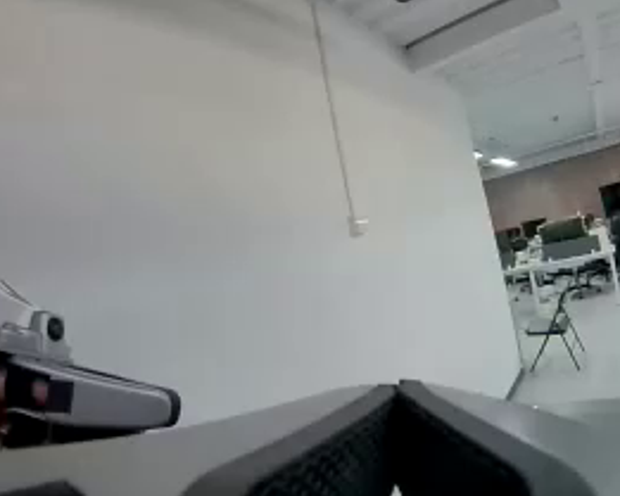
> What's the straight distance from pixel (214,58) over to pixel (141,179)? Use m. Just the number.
0.54
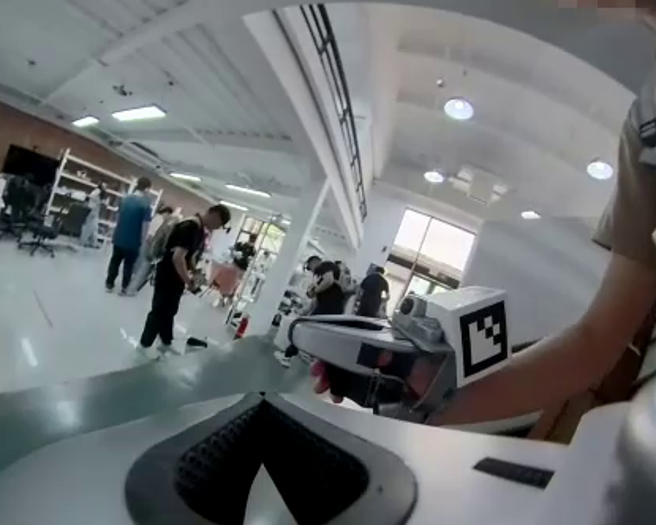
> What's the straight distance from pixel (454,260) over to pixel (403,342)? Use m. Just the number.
8.60
